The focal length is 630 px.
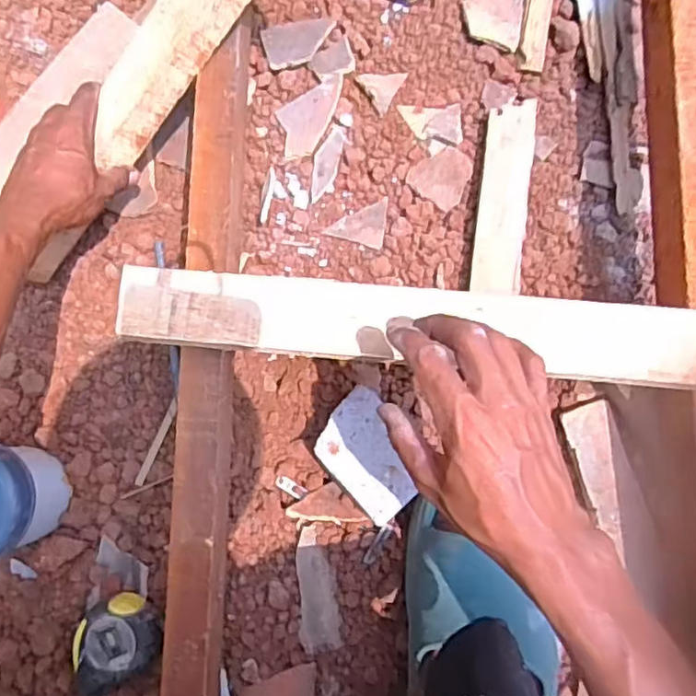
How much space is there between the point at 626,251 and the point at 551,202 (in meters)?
0.084

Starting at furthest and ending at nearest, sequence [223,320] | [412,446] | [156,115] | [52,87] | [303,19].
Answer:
[303,19] > [52,87] > [156,115] > [223,320] > [412,446]

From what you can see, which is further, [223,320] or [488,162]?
[488,162]

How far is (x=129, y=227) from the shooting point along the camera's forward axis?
627 mm

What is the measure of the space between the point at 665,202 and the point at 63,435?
576 millimetres

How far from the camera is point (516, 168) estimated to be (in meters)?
0.614

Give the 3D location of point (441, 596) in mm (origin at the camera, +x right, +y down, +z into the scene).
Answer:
(72, 195, 505)

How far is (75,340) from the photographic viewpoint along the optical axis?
618mm

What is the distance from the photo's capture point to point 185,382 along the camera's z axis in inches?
19.22

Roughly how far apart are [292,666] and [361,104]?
0.543 metres

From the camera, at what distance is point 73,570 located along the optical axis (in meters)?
0.565

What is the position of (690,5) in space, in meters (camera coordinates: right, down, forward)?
(0.279, -0.282, 0.539)

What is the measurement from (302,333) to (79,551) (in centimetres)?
31.2

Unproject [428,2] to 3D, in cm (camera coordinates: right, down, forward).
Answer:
(8.3, -36.3, 66.5)

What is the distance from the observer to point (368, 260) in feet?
2.046

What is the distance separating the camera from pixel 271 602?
0.570 meters

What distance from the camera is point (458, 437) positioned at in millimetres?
352

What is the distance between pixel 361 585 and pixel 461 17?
0.573m

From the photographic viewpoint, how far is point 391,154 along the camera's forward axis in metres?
0.641

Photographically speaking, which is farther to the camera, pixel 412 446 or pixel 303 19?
pixel 303 19

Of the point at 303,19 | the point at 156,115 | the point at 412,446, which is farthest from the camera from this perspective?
the point at 303,19

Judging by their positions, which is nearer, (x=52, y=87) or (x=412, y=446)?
(x=412, y=446)

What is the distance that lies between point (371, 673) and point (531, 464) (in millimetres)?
306
